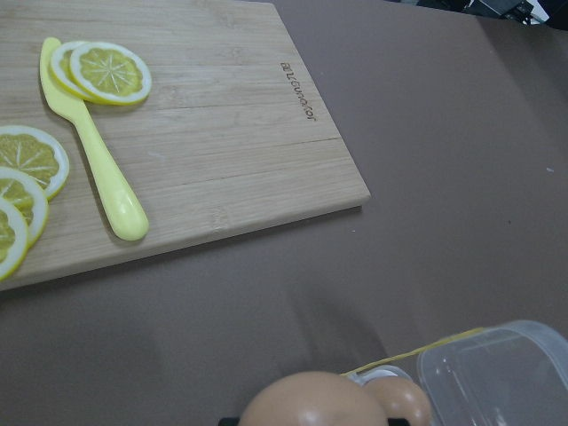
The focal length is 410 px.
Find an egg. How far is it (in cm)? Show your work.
Position in the image: (308, 398)
Opposite edges: (254, 398), (374, 398)
Apparent size = 374 − 254 = 120 px
Physical size ≈ 4.6 cm
Depth = focal length × physical size ÷ apparent size = 410 × 4.6 ÷ 120 = 15.7 cm
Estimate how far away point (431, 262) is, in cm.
38.1
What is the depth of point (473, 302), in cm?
37.9
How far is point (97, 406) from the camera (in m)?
0.230
